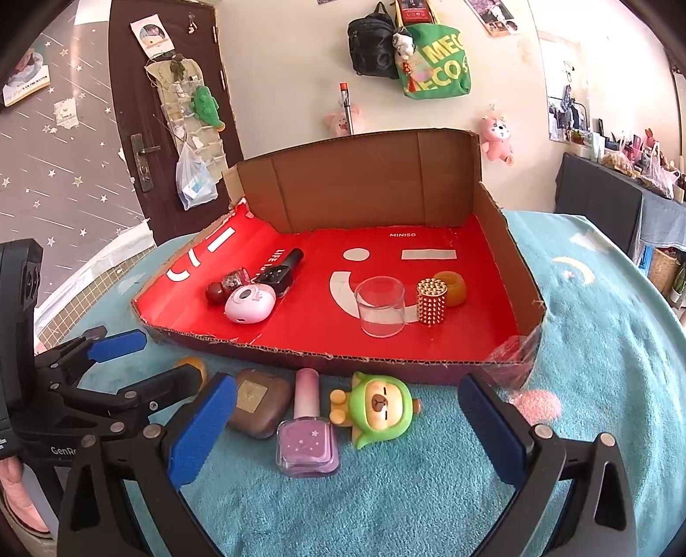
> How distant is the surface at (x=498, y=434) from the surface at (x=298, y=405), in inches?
5
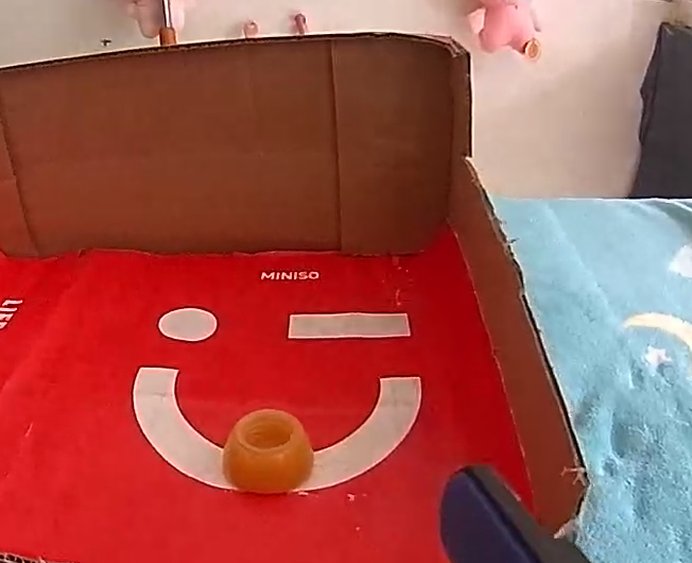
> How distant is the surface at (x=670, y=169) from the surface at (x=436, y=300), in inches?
52
